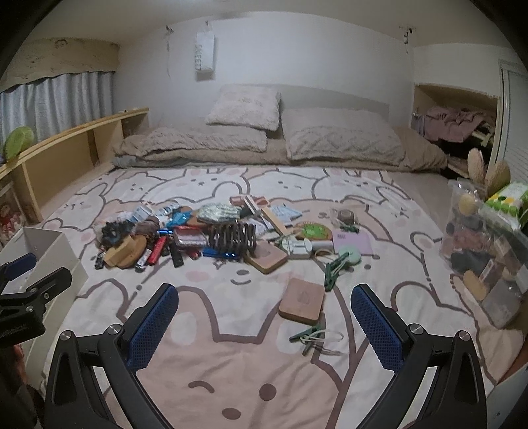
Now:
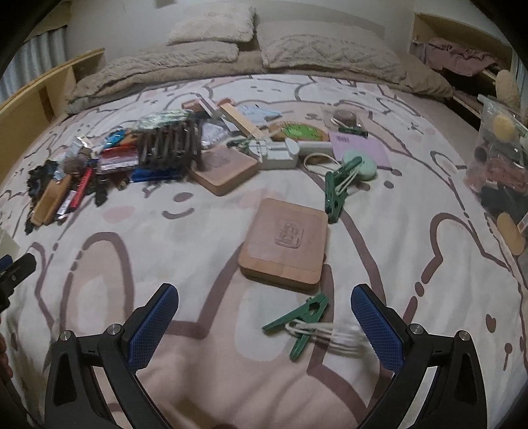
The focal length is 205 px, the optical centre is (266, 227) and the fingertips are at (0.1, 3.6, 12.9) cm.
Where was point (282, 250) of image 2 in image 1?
[300, 304]
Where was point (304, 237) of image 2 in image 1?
[312, 298]
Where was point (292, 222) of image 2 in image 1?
[306, 291]
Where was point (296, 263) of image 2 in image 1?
[307, 310]
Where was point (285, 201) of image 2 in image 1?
[302, 280]
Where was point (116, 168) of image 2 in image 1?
[191, 244]
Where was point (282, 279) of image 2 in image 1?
[300, 318]
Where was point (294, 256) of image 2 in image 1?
[306, 307]
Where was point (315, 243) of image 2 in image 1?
[317, 301]
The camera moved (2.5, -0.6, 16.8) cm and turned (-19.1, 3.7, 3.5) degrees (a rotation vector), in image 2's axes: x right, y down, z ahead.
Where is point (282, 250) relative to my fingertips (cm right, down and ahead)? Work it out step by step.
Match in image 1: (300, 304)
Lens distortion: too large to triangulate
Depth by eye ≈ 15.7 cm
Right of the camera = (x − centre x) × depth ÷ focal length = (282 − 266) × 15.7 ÷ 205 = 1.2 cm
Down from the camera = (y − centre y) × depth ÷ focal length = (250 − 227) × 15.7 ÷ 205 = 1.8 cm
Offset = (right, down, depth) − fingertips = (1.2, 1.8, 15.7) − (0.1, 3.6, 12.9) = (1.1, -1.8, 2.8) cm
Between the fingers? no
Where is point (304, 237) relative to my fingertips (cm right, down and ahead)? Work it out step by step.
Match in image 1: (312, 298)
Lens distortion: too large to triangulate
Depth by eye ≈ 16.5 cm
Right of the camera = (x − centre x) × depth ÷ focal length = (304 − 266) × 16.5 ÷ 205 = 3.1 cm
Down from the camera = (y − centre y) × depth ÷ focal length = (237 − 227) × 16.5 ÷ 205 = 0.8 cm
Offset = (right, down, depth) − fingertips = (3.1, 0.8, 16.5) − (0.1, 3.6, 12.9) = (3.0, -2.8, 3.6) cm
Between the fingers? no
